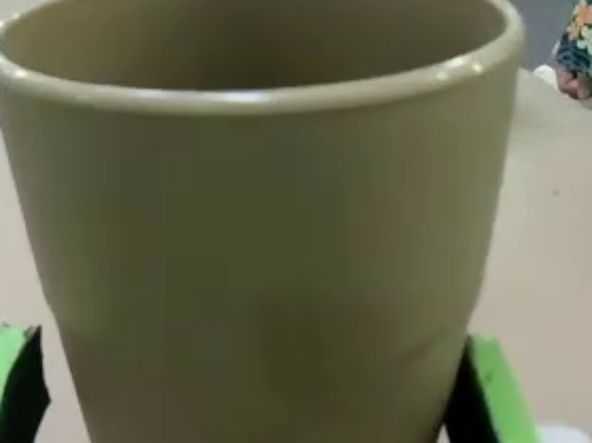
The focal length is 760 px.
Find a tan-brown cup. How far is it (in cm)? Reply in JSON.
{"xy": [259, 151], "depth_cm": 7.7}
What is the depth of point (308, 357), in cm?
9.0
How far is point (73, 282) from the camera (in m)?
0.097
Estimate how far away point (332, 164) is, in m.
0.078
